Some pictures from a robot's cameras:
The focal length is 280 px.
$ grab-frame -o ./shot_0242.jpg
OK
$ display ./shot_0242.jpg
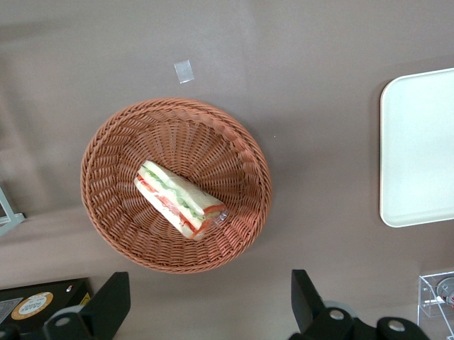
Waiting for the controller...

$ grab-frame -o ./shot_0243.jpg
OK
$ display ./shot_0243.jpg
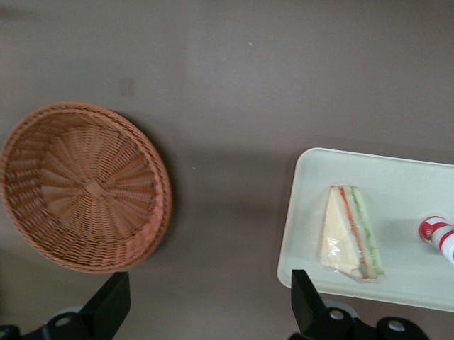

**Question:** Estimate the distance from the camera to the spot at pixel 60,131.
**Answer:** The distance from the camera to the spot at pixel 60,131 is 18.4 in.

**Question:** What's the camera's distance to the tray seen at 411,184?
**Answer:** Looking through the camera, the tray seen at 411,184 is about 17.8 in away.

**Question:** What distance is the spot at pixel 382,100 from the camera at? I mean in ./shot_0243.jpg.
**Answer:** The spot at pixel 382,100 has a depth from the camera of 16.9 in.

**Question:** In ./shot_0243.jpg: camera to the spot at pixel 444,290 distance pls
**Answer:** Relative to the camera, the spot at pixel 444,290 sits at a depth of 19.2 in.

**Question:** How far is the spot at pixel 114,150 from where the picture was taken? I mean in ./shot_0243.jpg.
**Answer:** The spot at pixel 114,150 appears at a camera distance of 18.5 in.

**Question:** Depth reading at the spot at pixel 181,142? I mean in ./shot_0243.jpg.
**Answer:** The spot at pixel 181,142 appears at a camera distance of 18.5 in.

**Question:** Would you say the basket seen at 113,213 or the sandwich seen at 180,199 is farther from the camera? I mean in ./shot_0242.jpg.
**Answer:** As for the basket seen at 113,213 and the sandwich seen at 180,199, the farther away is the basket.

